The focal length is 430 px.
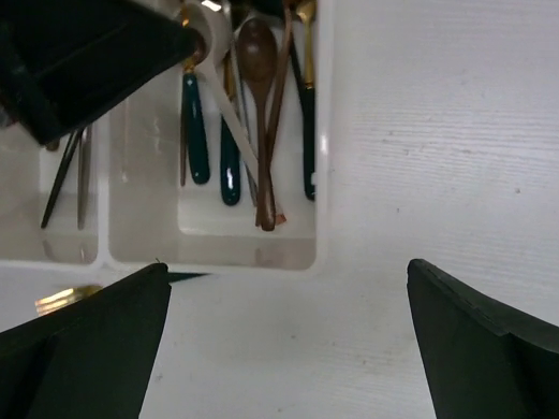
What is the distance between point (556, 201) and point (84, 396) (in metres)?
0.315

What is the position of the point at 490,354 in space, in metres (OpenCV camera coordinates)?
(0.041, 0.028, 0.080)

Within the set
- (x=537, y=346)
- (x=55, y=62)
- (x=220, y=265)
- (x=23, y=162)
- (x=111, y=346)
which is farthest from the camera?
(x=23, y=162)

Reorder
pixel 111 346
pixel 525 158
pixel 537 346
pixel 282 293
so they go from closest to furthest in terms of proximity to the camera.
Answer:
pixel 537 346
pixel 111 346
pixel 525 158
pixel 282 293

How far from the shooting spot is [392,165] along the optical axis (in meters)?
0.319

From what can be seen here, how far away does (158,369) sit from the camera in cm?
37.1

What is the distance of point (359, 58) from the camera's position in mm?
323

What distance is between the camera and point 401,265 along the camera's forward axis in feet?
1.045

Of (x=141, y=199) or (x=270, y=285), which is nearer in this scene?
(x=141, y=199)

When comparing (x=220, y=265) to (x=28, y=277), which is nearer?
(x=220, y=265)

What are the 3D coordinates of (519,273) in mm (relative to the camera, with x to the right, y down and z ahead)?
(175, 47, 298)

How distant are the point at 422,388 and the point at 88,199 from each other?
0.318m

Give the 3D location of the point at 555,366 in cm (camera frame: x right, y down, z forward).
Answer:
(4.0, 2.3, 5.9)

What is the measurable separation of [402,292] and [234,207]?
147 mm

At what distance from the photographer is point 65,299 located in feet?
1.281

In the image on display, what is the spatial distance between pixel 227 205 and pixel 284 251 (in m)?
0.065

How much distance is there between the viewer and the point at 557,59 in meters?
0.289

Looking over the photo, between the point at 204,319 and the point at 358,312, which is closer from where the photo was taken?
the point at 358,312

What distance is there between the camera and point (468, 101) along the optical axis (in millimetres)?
305

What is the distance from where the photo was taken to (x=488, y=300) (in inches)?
3.90

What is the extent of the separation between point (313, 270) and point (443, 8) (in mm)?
220

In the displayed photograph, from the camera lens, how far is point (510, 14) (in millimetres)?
297

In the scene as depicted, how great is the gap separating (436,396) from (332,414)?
0.802ft
